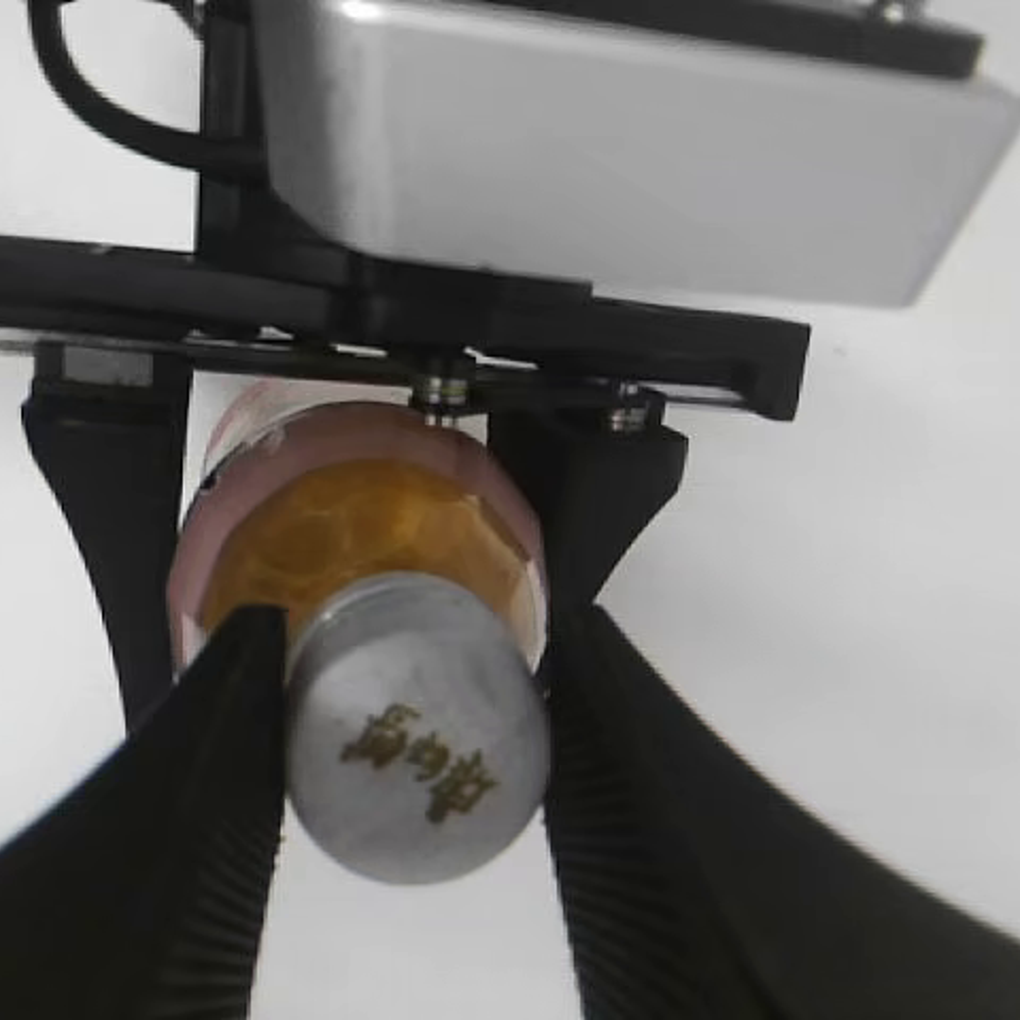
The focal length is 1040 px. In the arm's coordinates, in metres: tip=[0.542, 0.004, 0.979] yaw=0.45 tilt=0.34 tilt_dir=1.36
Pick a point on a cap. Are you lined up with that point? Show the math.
Cap: at (415, 738)
Going straight down, the gripper lands at: (420, 689)
Offset right in the picture ≈ -0.003 m
Offset up in the picture ≈ -0.001 m
Picture right, in the arm's axes = (cos(yaw), sin(yaw)) = (cos(0.45), sin(0.45)) = (0.900, 0.435)
Picture up, in the arm's axes = (-sin(yaw), cos(yaw)) = (-0.435, 0.900)
Move = offset right × picture right + offset up × picture up = -0.003 × (0.900, 0.435) + (-0.001) × (-0.435, 0.900) = (-0.002, -0.002) m
New position = tip + move = (0.542, 0.004) + (-0.002, -0.002) = (0.540, 0.002) m
Length of the move = √((-0.002)² + (-0.002)²) = 0.003 m
Lined up (within 0.02 m)? 0.003 < 0.02, so yes
